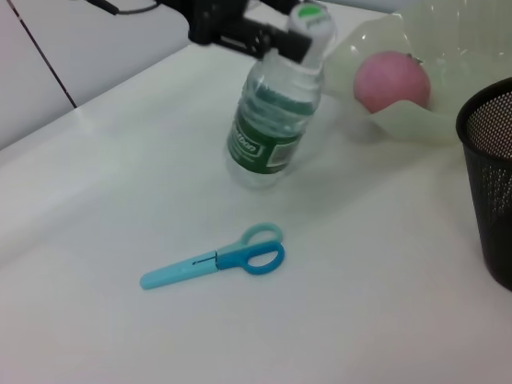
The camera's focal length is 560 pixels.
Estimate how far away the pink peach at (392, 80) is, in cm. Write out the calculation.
True size ≈ 6.1 cm
Edges: (354, 84), (427, 77)
Size in the image = sqrt((427 - 354)^2 + (84 - 77)^2) = 73 px
Distance = focal length * true size / size in the image = 560 * 6.1 / 73 = 46.8 cm
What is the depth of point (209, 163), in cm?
57.7
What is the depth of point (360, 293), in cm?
37.2
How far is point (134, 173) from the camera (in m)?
0.621
